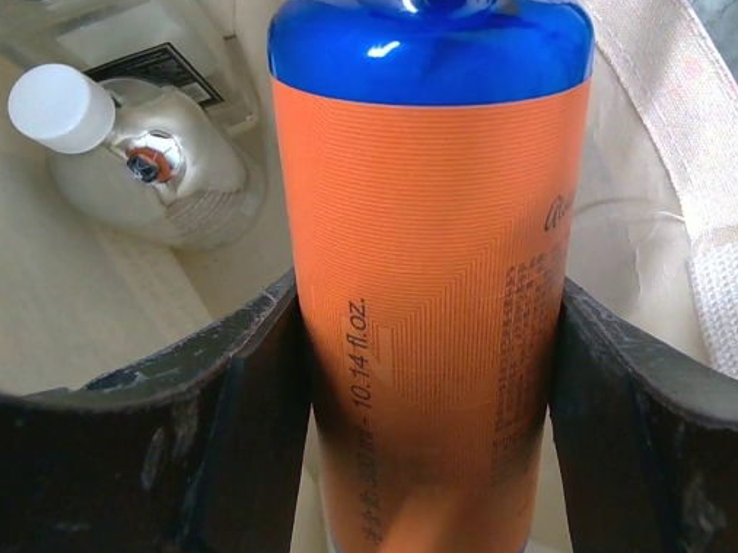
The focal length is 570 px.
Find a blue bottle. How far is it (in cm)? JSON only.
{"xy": [433, 73], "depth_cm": 7.9}
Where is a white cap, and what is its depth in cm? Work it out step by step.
Pixel: (57, 105)
Endpoints: (39, 142), (84, 74)
Apparent span = sqrt((84 - 39)^2 + (142 - 74)^2) = 82 px
Physical span: about 3.0 cm
Distance from the camera = focal length * physical span / apparent span = 570 * 3.0 / 82 = 20.9 cm
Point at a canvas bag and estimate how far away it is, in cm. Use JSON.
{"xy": [690, 244], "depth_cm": 17.2}
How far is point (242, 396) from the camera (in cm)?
8.2
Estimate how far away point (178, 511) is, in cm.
6.5
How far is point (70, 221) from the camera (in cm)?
26.6
